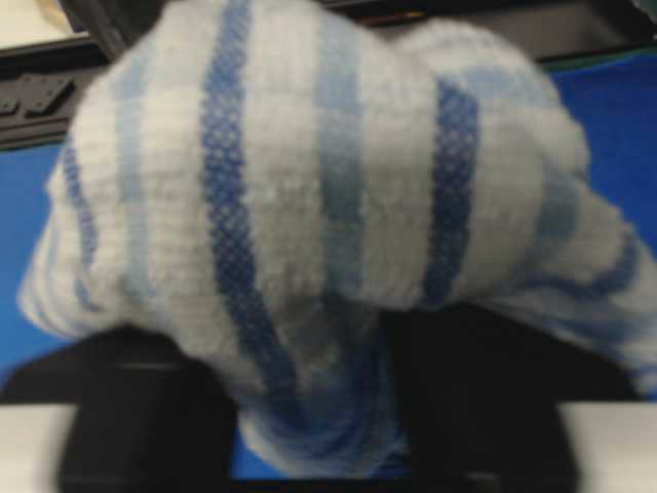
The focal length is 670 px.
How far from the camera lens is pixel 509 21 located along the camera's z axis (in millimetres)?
685

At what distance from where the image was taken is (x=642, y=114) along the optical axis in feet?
1.80

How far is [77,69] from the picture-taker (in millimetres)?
699

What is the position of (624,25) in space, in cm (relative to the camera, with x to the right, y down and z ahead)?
(29.8, -23.1, 66.1)

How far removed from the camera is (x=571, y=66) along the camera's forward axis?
23.34 inches

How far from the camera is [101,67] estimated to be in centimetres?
70.0

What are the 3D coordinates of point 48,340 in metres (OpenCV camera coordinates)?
(-0.183, 0.055, 0.441)

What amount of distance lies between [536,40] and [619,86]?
0.11m

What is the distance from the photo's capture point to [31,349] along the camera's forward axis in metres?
0.44

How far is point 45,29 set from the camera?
74.9 cm

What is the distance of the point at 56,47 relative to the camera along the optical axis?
70.9 centimetres

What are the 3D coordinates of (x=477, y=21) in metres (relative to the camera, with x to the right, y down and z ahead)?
(0.159, -0.246, 0.693)

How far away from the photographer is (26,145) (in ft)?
1.96
